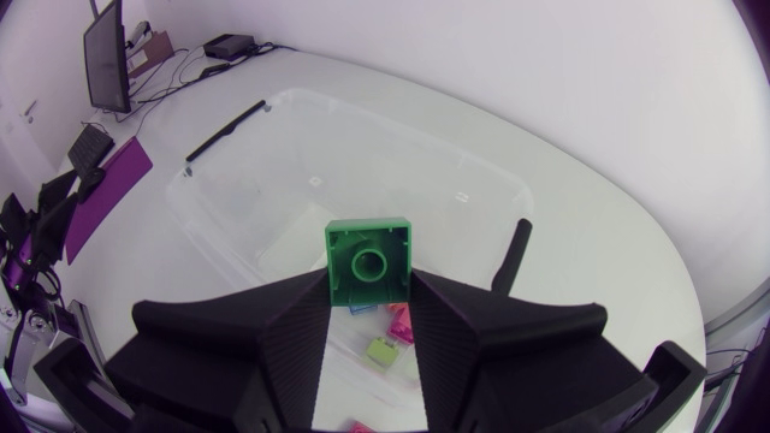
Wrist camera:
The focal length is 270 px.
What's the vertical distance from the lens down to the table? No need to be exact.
13 inches
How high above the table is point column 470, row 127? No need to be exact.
0 inches
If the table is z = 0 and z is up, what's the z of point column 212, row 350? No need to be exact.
11 inches
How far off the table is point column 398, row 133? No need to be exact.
7 inches
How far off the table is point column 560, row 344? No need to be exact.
11 inches
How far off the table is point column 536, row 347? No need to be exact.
11 inches
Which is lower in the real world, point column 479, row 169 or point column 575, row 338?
point column 479, row 169
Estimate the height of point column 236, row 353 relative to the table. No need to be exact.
11 inches
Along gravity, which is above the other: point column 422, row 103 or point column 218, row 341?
point column 218, row 341
